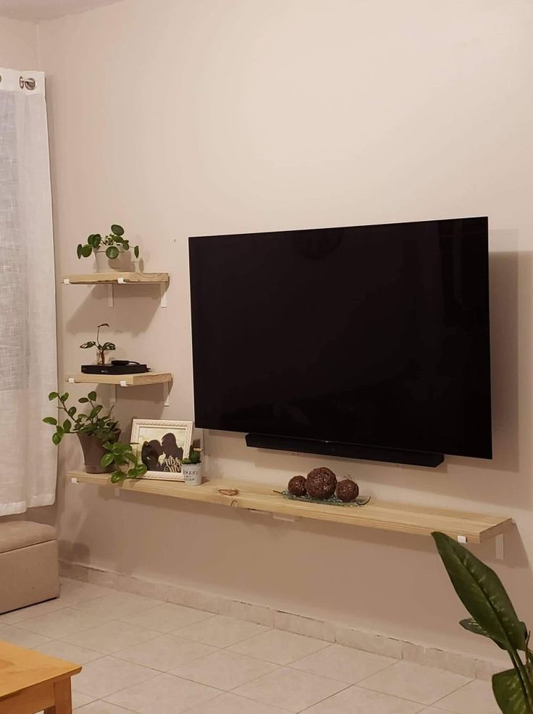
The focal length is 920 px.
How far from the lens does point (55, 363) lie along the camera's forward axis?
174 inches

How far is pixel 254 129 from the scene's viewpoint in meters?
3.73

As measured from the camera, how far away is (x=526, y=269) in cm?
301

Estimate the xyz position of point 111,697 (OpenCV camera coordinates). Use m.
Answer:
(-0.52, 1.15, 3.10)

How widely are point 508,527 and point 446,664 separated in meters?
0.58

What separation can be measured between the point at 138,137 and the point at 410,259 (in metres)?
1.59

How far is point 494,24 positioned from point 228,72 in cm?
117

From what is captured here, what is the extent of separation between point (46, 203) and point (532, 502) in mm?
2638

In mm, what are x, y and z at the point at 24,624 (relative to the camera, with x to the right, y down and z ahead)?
(-1013, 1122, 3861)

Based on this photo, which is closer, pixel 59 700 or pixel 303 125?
pixel 59 700

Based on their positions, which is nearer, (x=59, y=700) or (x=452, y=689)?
(x=59, y=700)

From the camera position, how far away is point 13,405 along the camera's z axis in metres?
4.29

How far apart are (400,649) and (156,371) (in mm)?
1591

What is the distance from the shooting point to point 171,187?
4.02 m

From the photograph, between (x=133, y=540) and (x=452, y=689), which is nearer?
(x=452, y=689)

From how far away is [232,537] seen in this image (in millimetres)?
3932

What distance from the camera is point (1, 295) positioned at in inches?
168

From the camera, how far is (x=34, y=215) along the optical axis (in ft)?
14.3

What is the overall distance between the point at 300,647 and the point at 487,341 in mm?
1415

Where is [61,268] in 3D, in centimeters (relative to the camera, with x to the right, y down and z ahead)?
(-100, -44, 452)

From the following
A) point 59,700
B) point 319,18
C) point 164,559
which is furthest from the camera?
point 164,559

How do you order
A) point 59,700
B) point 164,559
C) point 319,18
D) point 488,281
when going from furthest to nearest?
point 164,559 → point 319,18 → point 488,281 → point 59,700

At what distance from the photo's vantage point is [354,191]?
3.44 meters
